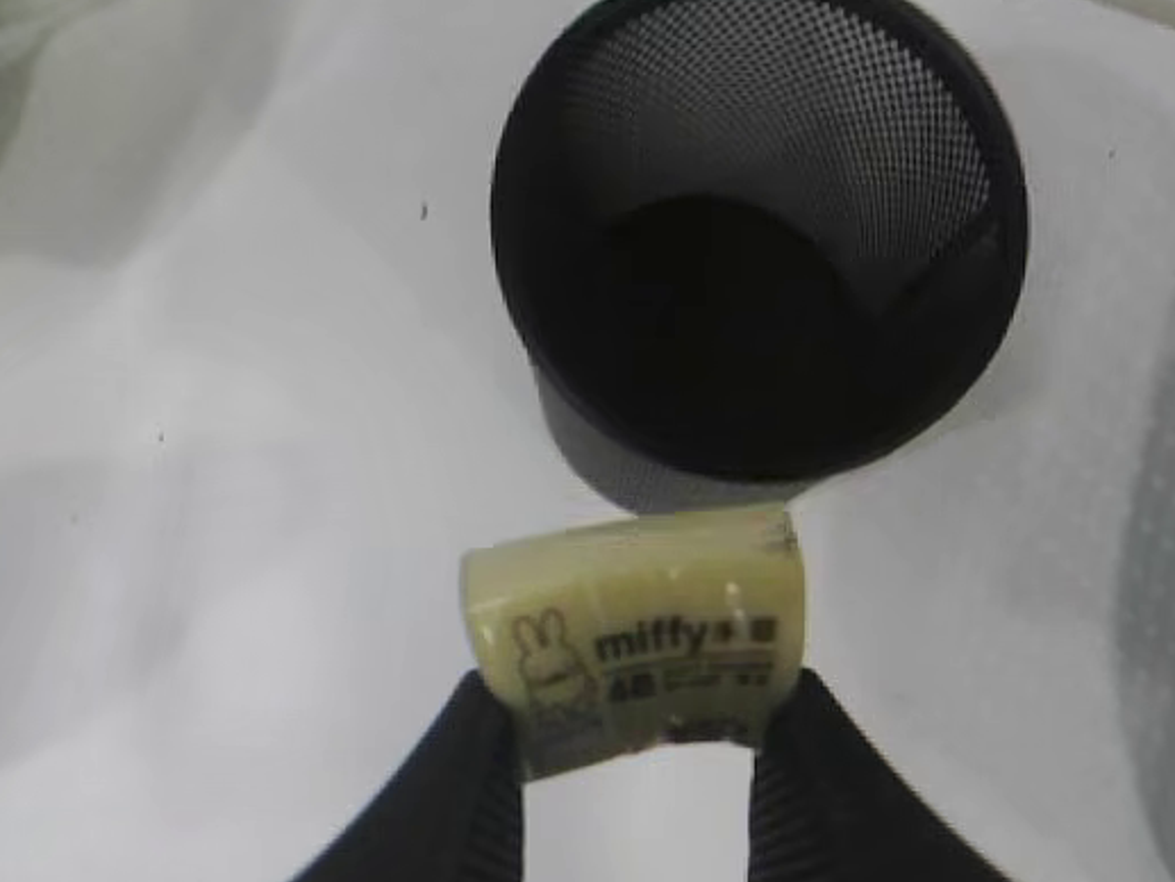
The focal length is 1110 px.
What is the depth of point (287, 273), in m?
0.27
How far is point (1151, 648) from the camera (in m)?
0.27
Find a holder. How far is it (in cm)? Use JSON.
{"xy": [757, 214], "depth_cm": 27.0}
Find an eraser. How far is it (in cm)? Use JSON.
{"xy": [635, 626], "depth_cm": 10.3}
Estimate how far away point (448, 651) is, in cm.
26.3
